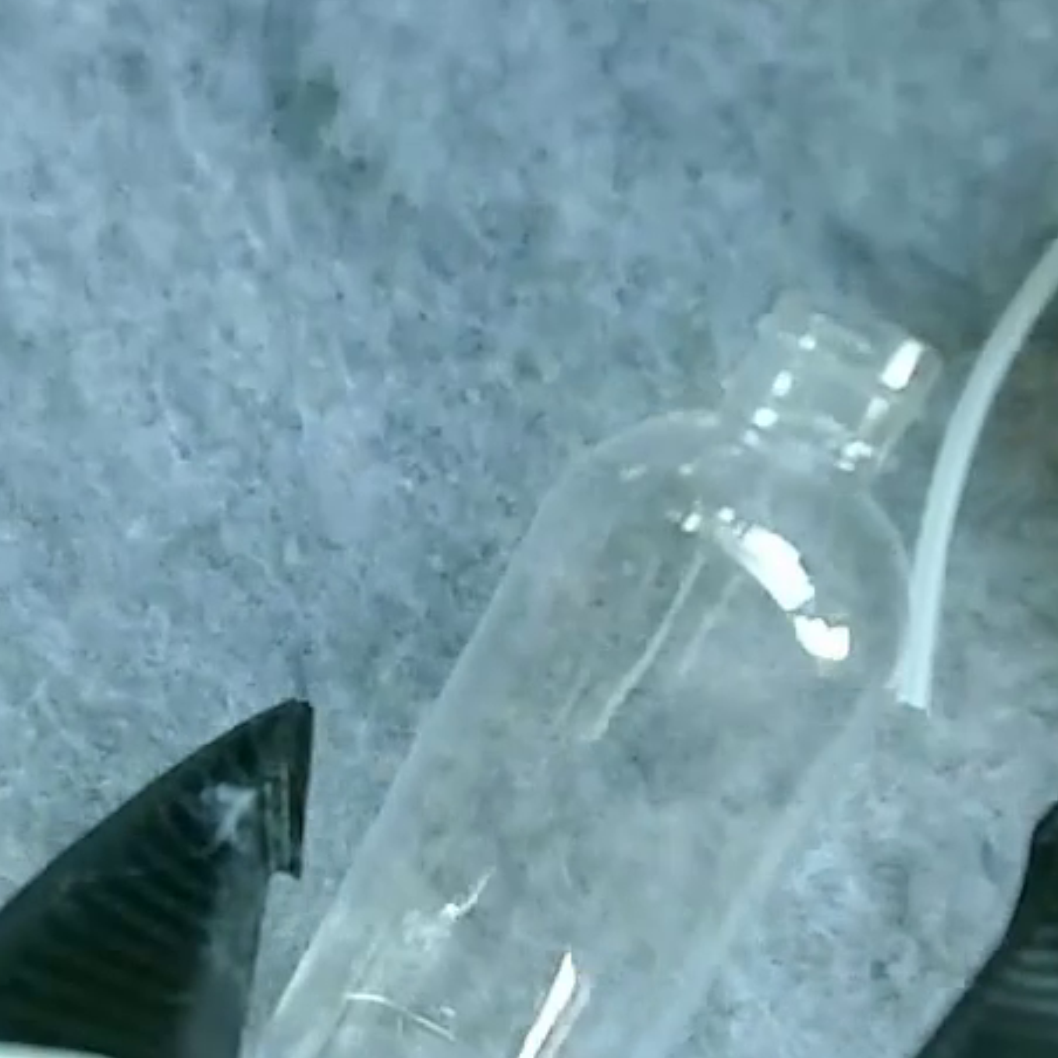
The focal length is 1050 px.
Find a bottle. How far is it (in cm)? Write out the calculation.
Pixel: (661, 691)
Edge pixels: (466, 653), (795, 833)
Span in pixels = √((795 - 466)² + (833 - 653)²) = 375 px
Actual span ≈ 5.1 cm
Depth = focal length · actual span / span in pixels = 1050 · 5.1 / 375 = 14.3 cm
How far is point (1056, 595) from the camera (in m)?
0.135
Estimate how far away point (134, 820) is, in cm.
10.0
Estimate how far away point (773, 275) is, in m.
0.128
